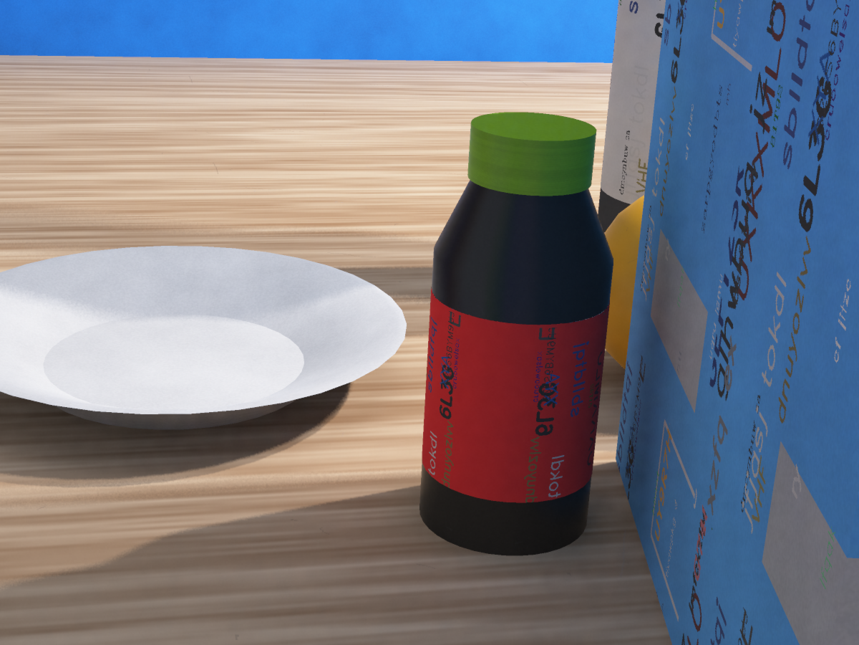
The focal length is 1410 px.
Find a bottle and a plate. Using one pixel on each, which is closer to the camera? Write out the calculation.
Bottle: pixel (517, 341), depth ≈ 33.1 cm
Plate: pixel (187, 333), depth ≈ 46.9 cm
Depths: 33.1 < 46.9
Closer to the camera: bottle
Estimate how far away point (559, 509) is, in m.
0.351
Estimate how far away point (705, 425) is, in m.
0.294
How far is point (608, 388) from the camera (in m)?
0.455
